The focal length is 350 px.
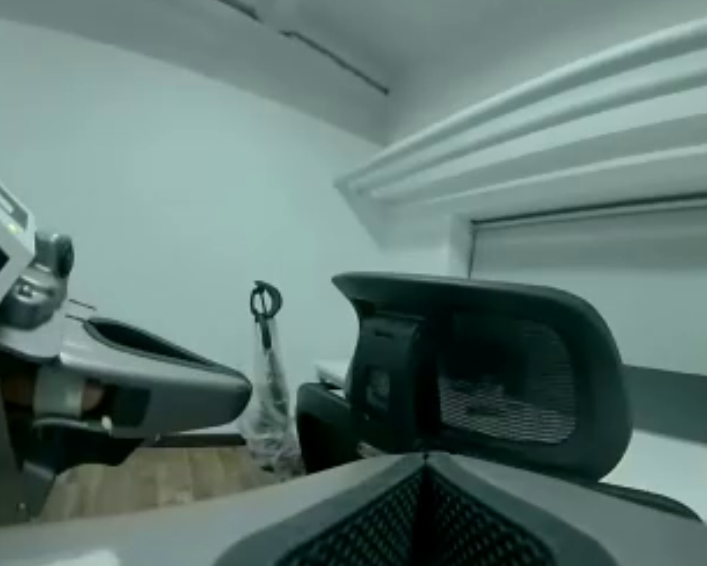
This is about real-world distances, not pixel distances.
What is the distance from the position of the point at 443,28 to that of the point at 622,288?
88.48 inches

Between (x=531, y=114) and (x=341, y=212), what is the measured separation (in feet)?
5.423

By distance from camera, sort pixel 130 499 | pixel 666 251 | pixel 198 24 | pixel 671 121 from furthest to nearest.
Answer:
pixel 198 24
pixel 130 499
pixel 666 251
pixel 671 121

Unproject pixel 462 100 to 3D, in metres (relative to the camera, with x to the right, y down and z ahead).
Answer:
(0.689, -1.235, 2.126)

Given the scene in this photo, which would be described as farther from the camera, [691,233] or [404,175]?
[404,175]

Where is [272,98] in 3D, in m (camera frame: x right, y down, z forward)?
(-0.636, -1.353, 2.480)

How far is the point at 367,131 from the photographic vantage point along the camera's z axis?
2.866 m

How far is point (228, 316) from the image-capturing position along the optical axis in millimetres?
2273

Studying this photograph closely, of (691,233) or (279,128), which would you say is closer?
(691,233)

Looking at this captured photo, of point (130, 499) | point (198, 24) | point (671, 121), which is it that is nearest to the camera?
point (671, 121)

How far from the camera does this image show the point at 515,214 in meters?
1.925

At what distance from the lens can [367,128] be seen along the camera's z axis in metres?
2.868

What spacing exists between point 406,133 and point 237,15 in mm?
1644

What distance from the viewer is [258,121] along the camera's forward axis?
7.963ft

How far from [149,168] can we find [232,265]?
0.810 meters

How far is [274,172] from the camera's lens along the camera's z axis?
246.8 cm

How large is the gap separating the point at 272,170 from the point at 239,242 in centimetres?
56.2

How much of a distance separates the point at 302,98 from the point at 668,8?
7.967ft

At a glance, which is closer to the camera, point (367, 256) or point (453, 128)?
point (453, 128)

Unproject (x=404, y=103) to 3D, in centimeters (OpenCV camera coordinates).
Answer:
(38.7, -152.7, 277.7)

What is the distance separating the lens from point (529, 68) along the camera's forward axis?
1.651 meters

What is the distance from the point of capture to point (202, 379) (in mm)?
156

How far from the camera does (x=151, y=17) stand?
6.818 ft
